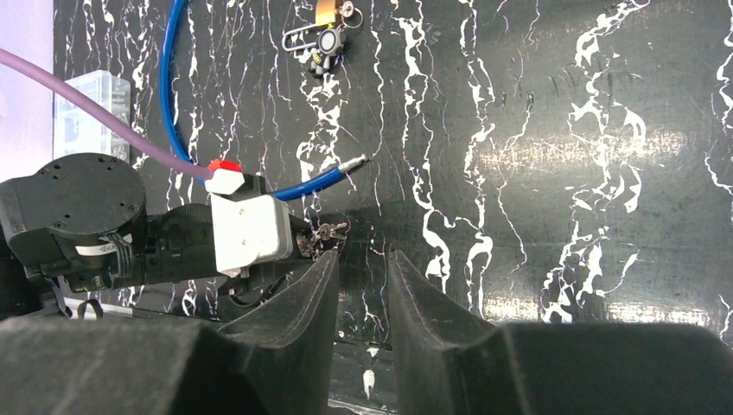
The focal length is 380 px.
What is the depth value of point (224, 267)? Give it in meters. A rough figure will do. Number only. 0.25
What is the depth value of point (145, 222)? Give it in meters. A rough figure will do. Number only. 0.25
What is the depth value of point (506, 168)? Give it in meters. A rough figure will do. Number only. 0.33
